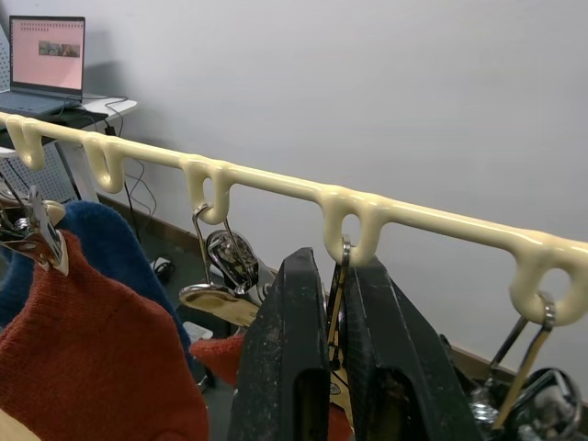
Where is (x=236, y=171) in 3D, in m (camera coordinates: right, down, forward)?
(-0.015, -0.012, 0.096)

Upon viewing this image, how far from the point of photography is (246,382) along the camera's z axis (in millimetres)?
60

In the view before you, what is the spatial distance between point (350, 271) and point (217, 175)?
0.142 feet

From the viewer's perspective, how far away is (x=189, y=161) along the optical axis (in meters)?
0.101

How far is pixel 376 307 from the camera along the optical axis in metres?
0.072

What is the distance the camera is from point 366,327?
68 millimetres

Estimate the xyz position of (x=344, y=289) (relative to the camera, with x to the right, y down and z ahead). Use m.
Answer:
(0.012, 0.017, 0.085)

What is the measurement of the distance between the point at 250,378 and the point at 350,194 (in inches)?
1.80

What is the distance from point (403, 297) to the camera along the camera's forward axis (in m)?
0.075

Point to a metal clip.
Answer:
[335, 304]

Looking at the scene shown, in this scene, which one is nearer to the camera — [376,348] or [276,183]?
[376,348]

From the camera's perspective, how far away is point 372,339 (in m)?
0.065

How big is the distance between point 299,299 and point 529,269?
50mm

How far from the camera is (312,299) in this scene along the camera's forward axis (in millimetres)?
73

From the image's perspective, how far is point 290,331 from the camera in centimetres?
6.6
